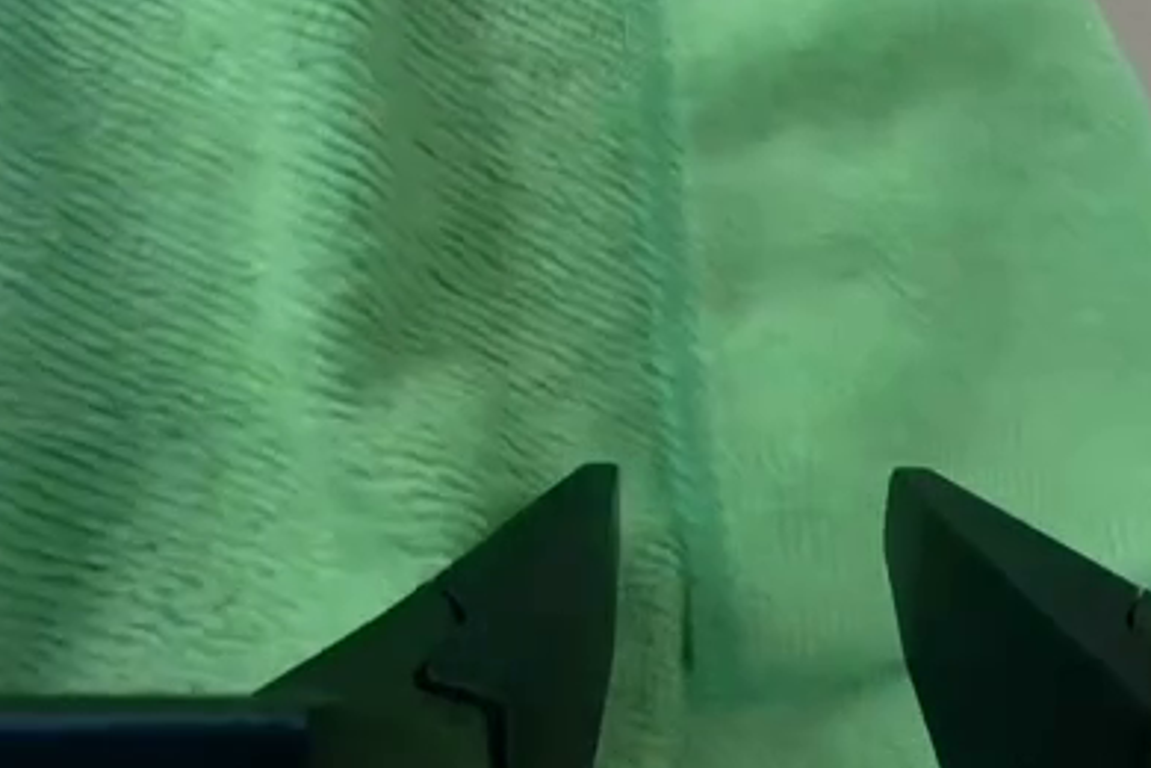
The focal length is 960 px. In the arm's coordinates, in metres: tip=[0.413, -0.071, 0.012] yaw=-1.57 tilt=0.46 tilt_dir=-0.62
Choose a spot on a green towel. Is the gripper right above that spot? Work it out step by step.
Green towel: at (370, 160)
Where the gripper would land: (732, 499)
Gap right in the picture ≈ -0.045 m
Gap up in the picture ≈ 0.041 m
Picture right, in the arm's axes = (cos(yaw), sin(yaw)) = (cos(-1.57), sin(-1.57)) = (0.001, -1.000)
Picture up, in the arm's axes = (-sin(yaw), cos(yaw)) = (1.000, 0.001)
Move = gap right × picture right + gap up × picture up = -0.045 × (0.001, -1.000) + 0.041 × (1.000, 0.001) = (0.041, 0.045) m
Target = tip + move = (0.413, -0.071) + (0.041, 0.045) = (0.454, -0.026) m
Distance to move = √(0.041² + 0.045²) = 0.061 m
Lined up (within 0.02 m)? 0.061 ≥ 0.02, so no
